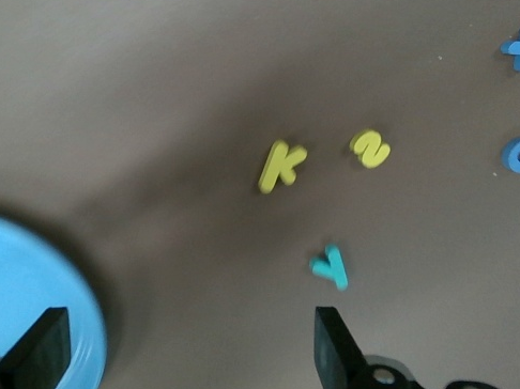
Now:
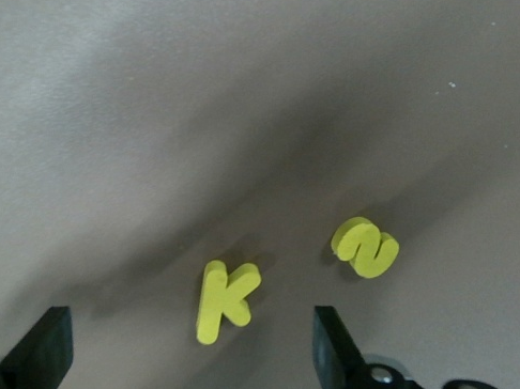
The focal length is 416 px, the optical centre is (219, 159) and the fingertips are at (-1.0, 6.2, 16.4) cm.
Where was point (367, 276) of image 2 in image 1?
[368, 166]
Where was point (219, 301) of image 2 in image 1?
[279, 165]
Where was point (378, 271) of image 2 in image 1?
[375, 164]
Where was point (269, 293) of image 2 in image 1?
[308, 167]
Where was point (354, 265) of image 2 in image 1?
[362, 158]
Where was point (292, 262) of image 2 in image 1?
[325, 150]
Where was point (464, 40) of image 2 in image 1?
[452, 31]
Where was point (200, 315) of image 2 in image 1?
[264, 173]
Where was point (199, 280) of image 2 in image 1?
[268, 150]
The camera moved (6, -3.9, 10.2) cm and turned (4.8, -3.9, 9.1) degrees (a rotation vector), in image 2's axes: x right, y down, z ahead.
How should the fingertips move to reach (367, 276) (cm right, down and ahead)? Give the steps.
Same point in image 1: (368, 166)
Lens distortion: small
With the camera's turn undone = (368, 166) rotated by (-4.8, 3.9, -9.1) degrees = (403, 175)
Disparity in y = 175 - 276 = -101 px
Pixels from centre = 175 - 159 = 16 px
Depth = (focal length * move down - pixels from centre * move ahead) / disparity = (416 * (-3.9) - 16 * 10.2) / (-101) = (-1622.4 - 163.2) / (-101) = -1785.6 / (-101) = 17.7 cm
Right of the camera = (x - centre x) * depth / focal length = (367 - 219) * 17.7 / 416 = 6.3 cm
Down from the camera = (y - centre y) * depth / focal length = (276 - 159) * 17.7 / 416 = 5.0 cm
Offset = (right, down, depth) - fingertips = (6.3, 5.0, 17.7) - (-1.0, 6.2, 16.4) = (7.3, -1.2, 1.3) cm
Between the fingers? no
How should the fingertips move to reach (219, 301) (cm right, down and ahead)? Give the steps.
Same point in image 1: (279, 165)
Lens distortion: small
With the camera's turn undone = (279, 165) rotated by (-4.8, 3.9, -9.1) degrees = (311, 188)
Disparity in y = 188 - 301 = -113 px
Pixels from centre = 188 - 159 = 29 px
Depth = (focal length * move down - pixels from centre * move ahead) / disparity = (416 * (-3.9) - 29 * 10.2) / (-113) = (-1622.4 - 295.8) / (-113) = -1918.2 / (-113) = 17.0 cm
Right of the camera = (x - centre x) * depth / focal length = (219 - 219) * 17.0 / 416 = 0.0 cm
Down from the camera = (y - centre y) * depth / focal length = (301 - 159) * 17.0 / 416 = 5.8 cm
Offset = (right, down, depth) - fingertips = (0.0, 5.8, 17.0) - (-1.0, 6.2, 16.4) = (1.0, -0.4, 0.6) cm
Between the fingers? maybe
